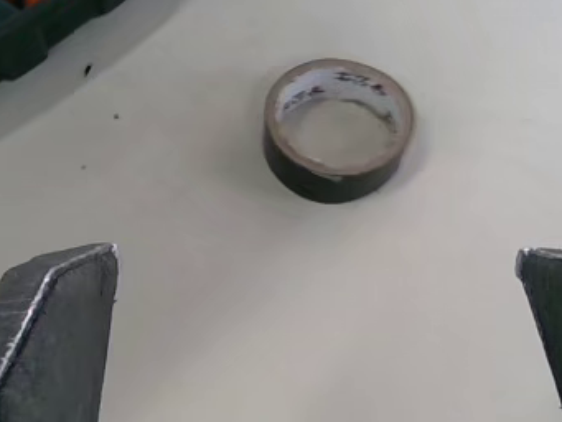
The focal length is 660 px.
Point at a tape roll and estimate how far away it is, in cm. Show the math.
Position in the image: (327, 78)
Opposite edges: (264, 131), (412, 131)
Apparent span = 412 − 264 = 148 px
Physical span ≈ 4.8 cm
Distance = focal length × physical span ÷ apparent span = 660 × 4.8 ÷ 148 = 21.4 cm
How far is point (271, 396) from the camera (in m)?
0.181
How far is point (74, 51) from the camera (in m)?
0.231
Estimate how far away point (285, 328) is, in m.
0.191
